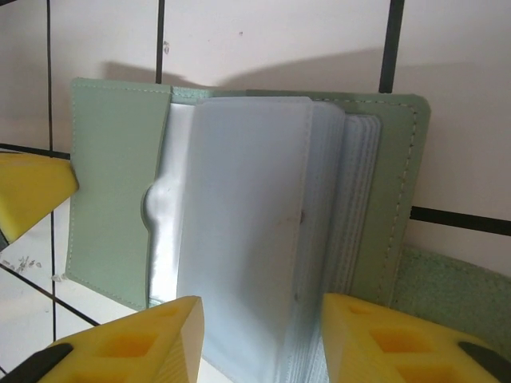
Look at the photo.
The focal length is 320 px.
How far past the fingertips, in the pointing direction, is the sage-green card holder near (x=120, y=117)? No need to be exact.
7 centimeters in the pointing direction.
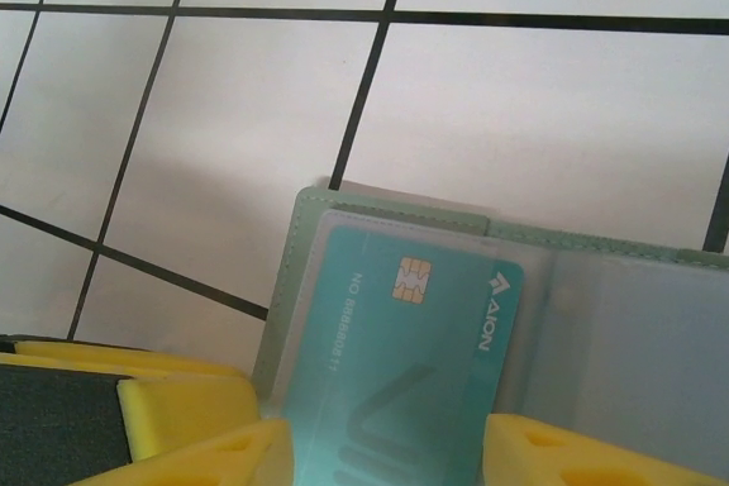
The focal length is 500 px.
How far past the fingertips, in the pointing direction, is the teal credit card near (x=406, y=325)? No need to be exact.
4 centimeters in the pointing direction.
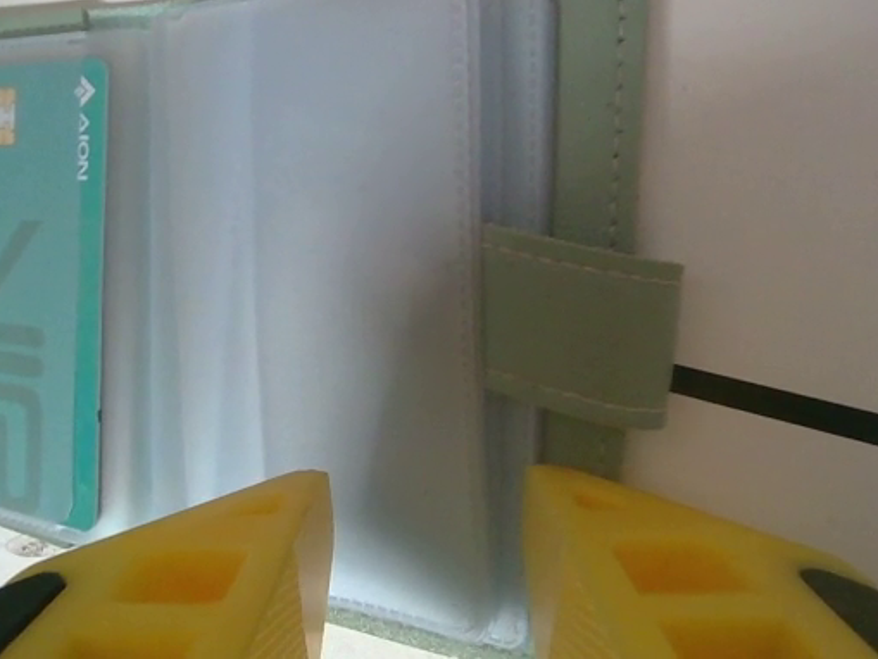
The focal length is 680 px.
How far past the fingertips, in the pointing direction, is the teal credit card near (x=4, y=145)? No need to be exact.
6 centimeters in the pointing direction.
